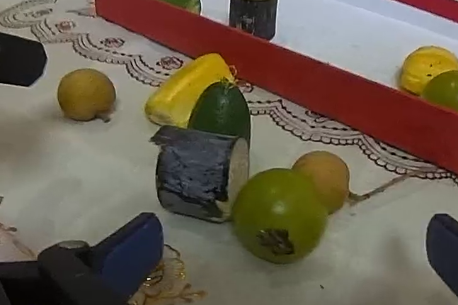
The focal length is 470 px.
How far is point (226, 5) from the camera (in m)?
0.392
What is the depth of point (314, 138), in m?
0.248
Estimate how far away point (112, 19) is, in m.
0.342
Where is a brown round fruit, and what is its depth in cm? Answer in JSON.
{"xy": [87, 94], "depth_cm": 22.5}
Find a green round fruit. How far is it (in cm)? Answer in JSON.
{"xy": [279, 216], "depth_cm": 15.8}
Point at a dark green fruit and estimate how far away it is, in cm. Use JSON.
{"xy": [222, 109], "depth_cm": 20.5}
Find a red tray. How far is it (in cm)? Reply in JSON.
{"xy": [310, 83], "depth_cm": 26.1}
